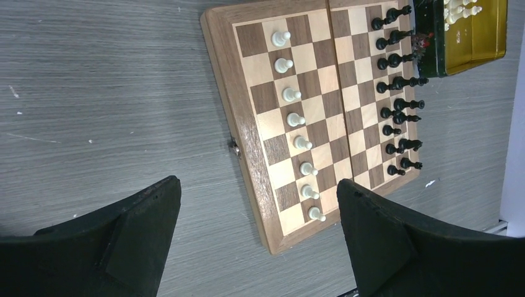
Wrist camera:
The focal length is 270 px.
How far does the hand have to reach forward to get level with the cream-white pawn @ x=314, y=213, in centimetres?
7.7 centimetres or so.
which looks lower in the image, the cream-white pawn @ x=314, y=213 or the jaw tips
The cream-white pawn @ x=314, y=213 is lower in the image.
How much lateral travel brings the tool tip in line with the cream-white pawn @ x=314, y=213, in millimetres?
69 millimetres right, more or less.
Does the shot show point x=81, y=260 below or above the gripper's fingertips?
In the shot, point x=81, y=260 is below the gripper's fingertips.
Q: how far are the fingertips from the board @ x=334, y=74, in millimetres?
Distance is 232 millimetres.
